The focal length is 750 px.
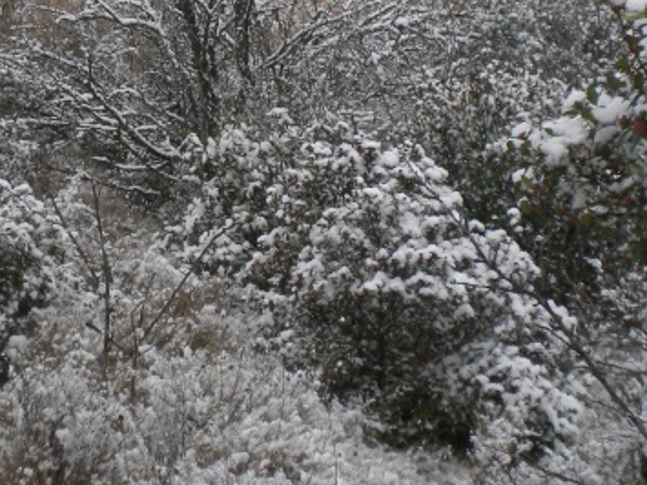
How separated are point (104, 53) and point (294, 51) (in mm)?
2177

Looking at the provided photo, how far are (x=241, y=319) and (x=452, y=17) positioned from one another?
14.8 feet

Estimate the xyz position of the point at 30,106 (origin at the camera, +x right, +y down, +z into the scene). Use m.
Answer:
(-3.35, -1.54, 8.17)

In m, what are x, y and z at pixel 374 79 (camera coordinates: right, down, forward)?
(0.51, -1.67, 7.61)

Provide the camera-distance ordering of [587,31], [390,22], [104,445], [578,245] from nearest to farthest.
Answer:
[104,445]
[578,245]
[390,22]
[587,31]

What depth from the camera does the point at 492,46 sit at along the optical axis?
9.54 metres

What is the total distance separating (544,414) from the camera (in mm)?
4085

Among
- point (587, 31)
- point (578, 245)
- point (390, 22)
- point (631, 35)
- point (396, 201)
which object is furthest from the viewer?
point (587, 31)

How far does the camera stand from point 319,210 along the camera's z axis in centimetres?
520

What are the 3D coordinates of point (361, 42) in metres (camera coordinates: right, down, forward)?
(0.38, -2.01, 7.46)

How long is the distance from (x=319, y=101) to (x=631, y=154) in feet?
16.4

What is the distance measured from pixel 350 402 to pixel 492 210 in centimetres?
222

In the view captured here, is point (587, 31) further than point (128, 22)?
Yes

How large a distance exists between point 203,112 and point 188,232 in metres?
1.50

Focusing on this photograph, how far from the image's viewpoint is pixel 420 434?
4.40m

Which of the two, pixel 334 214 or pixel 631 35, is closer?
pixel 631 35

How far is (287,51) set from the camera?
707 centimetres

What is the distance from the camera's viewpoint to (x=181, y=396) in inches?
150

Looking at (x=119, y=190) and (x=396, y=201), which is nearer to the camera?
(x=396, y=201)

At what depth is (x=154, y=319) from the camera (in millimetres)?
4737

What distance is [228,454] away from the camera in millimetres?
3694

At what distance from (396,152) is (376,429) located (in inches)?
66.3

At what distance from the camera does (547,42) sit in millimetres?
9434
